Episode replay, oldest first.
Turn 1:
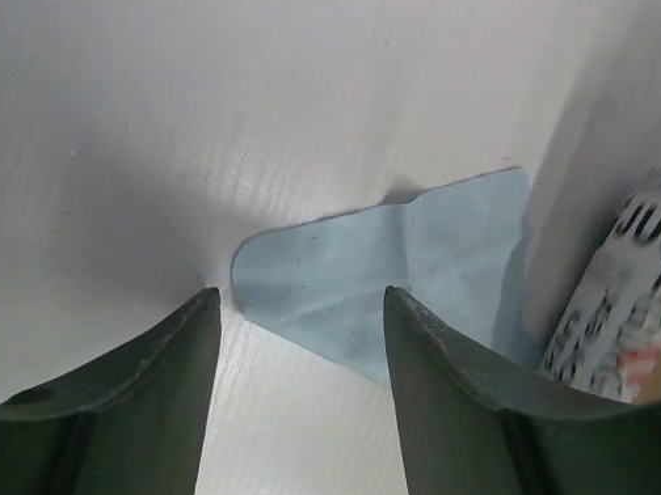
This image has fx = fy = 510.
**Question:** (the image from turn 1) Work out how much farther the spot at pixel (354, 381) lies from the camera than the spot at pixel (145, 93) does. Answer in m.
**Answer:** 0.063 metres.

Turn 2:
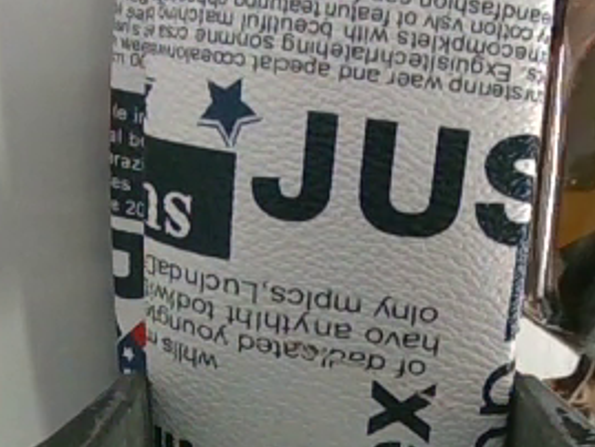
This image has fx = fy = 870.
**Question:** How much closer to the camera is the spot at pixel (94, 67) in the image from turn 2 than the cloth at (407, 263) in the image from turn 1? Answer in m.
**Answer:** 0.029 metres.

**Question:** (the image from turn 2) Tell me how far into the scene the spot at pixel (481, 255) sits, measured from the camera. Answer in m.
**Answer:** 0.125 metres.

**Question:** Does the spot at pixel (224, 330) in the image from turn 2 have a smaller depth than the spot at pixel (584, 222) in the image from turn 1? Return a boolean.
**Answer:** True

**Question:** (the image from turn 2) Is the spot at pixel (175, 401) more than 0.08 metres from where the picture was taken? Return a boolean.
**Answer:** True

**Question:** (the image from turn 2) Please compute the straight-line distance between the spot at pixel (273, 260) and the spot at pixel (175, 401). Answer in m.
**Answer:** 0.030 metres.

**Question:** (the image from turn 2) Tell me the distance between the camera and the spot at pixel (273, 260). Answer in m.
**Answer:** 0.129 metres.

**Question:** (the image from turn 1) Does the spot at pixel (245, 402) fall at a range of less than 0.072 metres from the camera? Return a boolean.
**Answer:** False

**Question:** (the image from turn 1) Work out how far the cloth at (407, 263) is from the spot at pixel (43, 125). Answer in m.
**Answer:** 0.124 metres.

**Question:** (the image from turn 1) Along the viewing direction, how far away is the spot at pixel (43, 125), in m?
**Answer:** 0.117 metres.

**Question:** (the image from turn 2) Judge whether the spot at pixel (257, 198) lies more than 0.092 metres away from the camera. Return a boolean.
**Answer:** True

